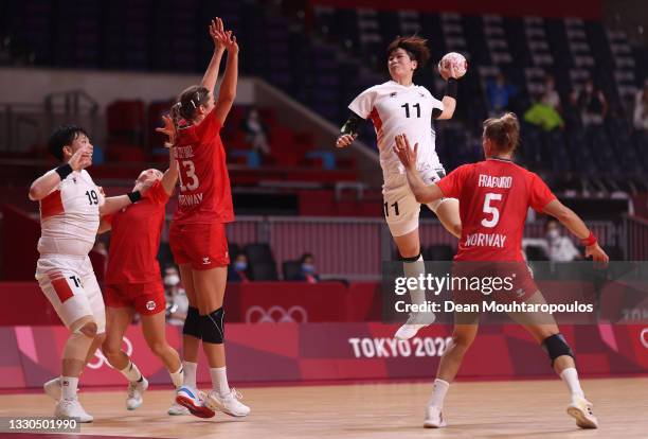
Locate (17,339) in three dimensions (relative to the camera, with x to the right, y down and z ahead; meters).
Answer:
(-3.65, 1.43, 15.16)

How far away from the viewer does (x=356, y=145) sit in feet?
87.4

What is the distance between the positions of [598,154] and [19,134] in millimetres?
11913

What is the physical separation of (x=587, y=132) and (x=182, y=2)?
934 centimetres

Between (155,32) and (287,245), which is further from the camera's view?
(155,32)

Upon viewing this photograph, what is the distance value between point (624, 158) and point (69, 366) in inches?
752

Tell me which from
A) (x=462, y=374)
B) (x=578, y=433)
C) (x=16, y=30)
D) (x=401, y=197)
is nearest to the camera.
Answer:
(x=578, y=433)

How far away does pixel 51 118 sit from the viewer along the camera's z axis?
2488 cm

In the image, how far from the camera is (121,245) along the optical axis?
11531mm

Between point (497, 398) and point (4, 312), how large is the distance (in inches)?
285

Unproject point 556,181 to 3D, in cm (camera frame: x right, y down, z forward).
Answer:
(452, -73, 2473)

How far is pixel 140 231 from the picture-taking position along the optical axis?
1155cm

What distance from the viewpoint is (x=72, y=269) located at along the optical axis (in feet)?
33.4

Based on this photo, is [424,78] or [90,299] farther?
[424,78]

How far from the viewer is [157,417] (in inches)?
422

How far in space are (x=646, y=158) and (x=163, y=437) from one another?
2031 cm

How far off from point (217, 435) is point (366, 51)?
21.2m

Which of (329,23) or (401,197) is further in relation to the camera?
(329,23)

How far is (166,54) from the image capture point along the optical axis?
27.4 m

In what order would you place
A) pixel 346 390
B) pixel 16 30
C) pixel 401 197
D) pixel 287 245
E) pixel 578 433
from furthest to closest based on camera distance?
pixel 16 30 > pixel 287 245 > pixel 346 390 > pixel 401 197 > pixel 578 433

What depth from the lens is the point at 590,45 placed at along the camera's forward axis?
3225 cm

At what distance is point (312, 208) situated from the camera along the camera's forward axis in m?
22.9

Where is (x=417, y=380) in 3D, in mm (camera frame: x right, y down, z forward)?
(1183, 2026, 16062)
